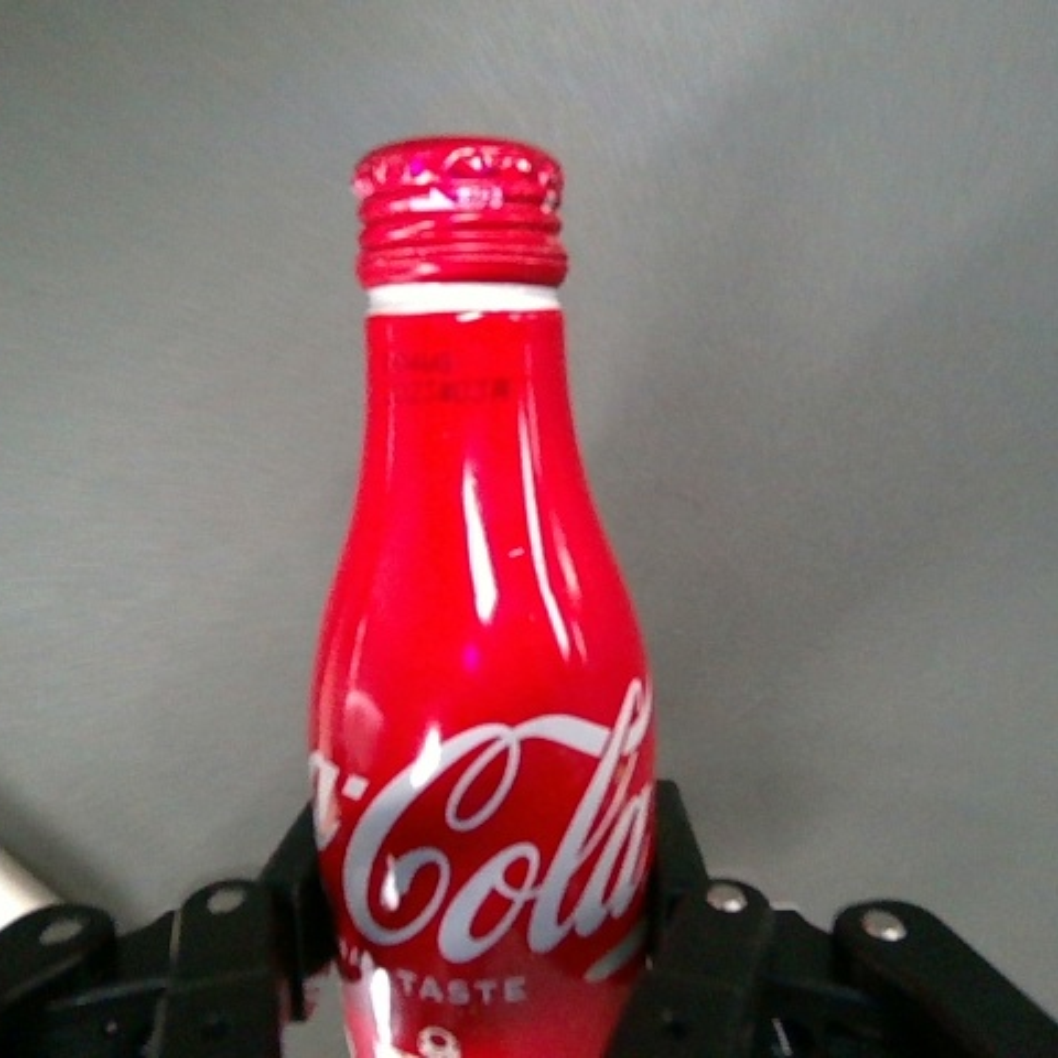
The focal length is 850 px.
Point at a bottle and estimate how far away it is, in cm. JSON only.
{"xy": [483, 699], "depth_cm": 9.6}
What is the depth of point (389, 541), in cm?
10.0
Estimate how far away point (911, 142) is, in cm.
21.0
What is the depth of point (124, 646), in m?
0.220
